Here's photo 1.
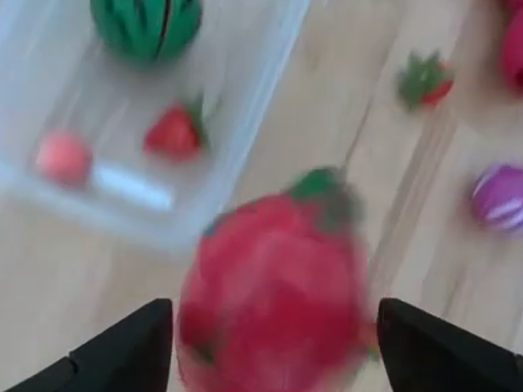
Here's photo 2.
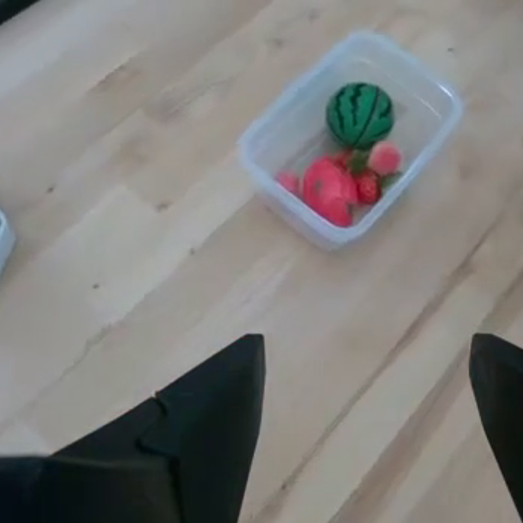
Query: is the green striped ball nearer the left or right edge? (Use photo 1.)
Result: Left
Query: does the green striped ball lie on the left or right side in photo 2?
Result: Right
